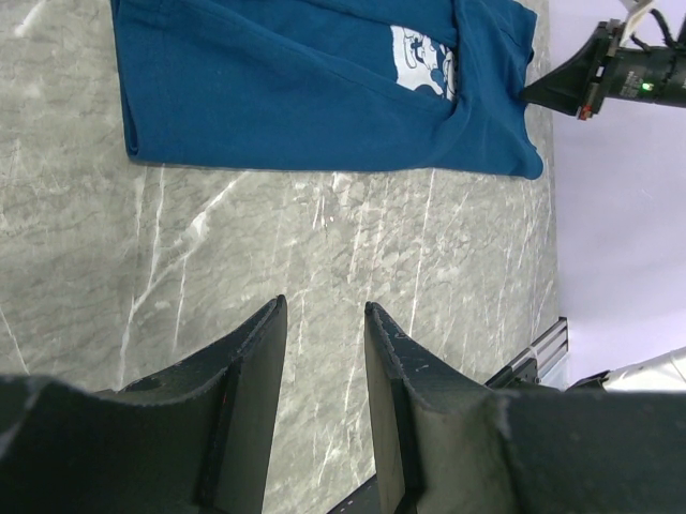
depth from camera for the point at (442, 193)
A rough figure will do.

0.49 m.

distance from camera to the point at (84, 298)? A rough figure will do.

0.23 m.

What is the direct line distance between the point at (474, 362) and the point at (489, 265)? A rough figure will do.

0.14 m.

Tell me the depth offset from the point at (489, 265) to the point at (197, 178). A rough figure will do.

-0.31 m.

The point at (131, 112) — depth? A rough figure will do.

0.24 m.

